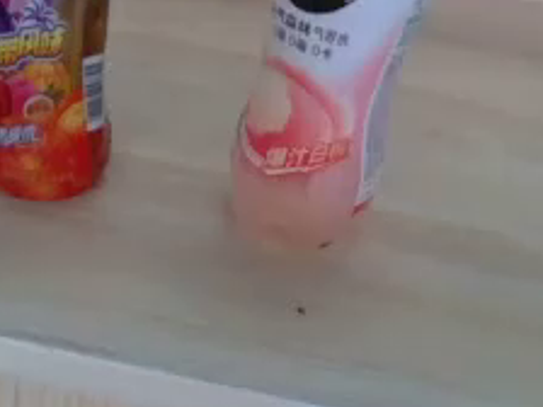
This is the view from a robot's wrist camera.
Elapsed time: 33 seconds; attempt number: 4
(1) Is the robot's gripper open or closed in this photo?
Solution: It can't be determined, because no gripper is visible in the photo.
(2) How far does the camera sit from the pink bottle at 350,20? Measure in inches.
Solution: 11.4in.
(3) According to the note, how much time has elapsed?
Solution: 33 seconds have elapsed.
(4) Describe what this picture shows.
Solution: A pink bottle with a peach-themed label and part of an orange-red bottle stand on a pale wood-grain surface, with two tiny dark specks near the pink one.
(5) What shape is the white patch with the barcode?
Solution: The barcode patch is rectangular.
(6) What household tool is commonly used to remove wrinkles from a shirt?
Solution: A clothes iron is commonly used to remove wrinkles from a shirt.
